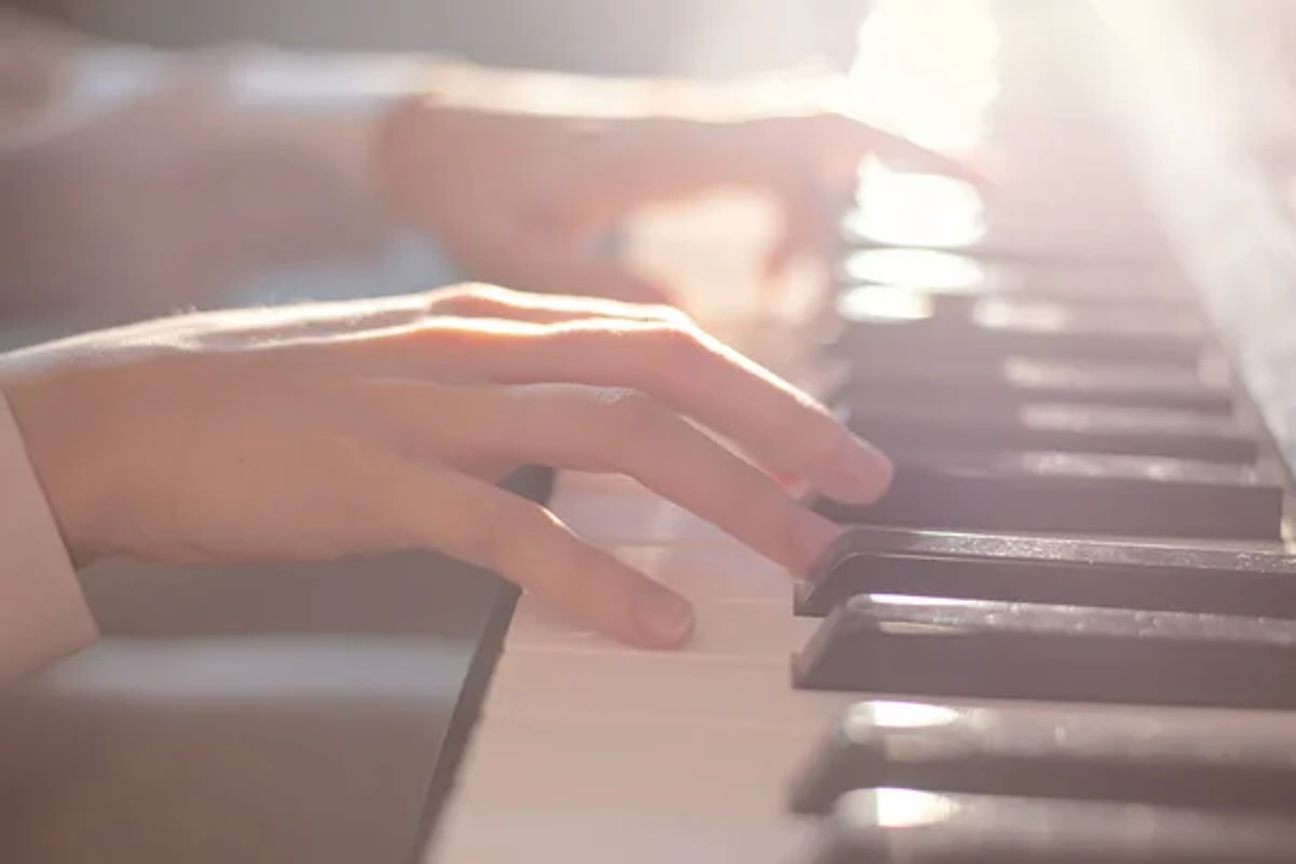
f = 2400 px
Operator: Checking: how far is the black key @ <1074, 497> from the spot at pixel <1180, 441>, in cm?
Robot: Around 3.8cm
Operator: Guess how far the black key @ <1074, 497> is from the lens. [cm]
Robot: Around 47.2cm
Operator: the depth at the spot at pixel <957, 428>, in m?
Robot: Around 0.500m
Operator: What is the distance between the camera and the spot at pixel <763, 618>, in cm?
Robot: Around 43.7cm
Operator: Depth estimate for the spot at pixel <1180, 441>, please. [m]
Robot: Around 0.497m
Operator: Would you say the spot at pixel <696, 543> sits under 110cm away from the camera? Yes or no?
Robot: Yes
